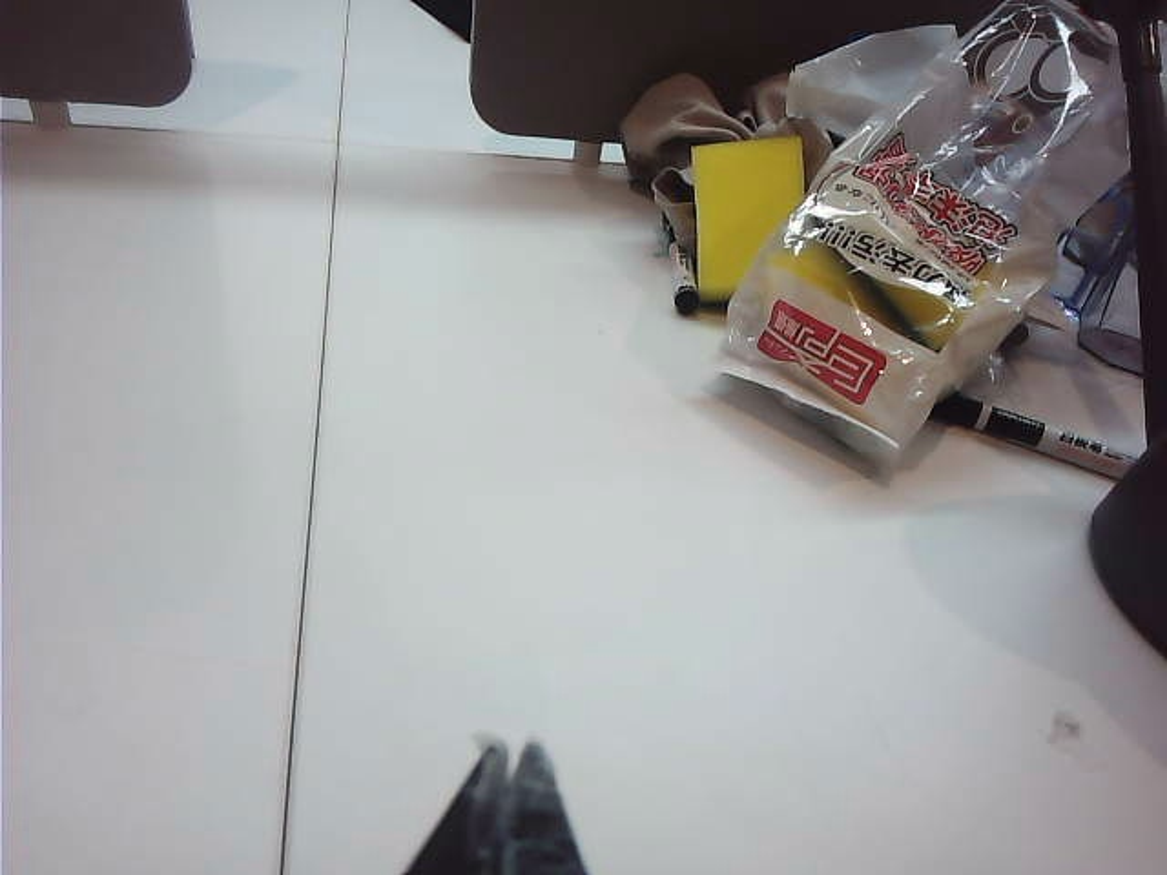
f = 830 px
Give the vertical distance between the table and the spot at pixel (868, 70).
5.5 in

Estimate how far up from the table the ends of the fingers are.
6.3 in

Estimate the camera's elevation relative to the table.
9.8 in

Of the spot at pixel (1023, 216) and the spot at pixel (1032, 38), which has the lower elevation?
the spot at pixel (1023, 216)

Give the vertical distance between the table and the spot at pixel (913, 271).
3.4 in

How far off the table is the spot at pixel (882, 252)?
3.6 in

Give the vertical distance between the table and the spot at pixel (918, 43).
6.3 in

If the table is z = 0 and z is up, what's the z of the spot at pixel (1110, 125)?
6.0 in

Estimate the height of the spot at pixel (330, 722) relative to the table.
0.0 in

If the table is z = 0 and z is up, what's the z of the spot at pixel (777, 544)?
0.0 in

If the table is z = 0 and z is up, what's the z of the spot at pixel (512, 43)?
3.7 in

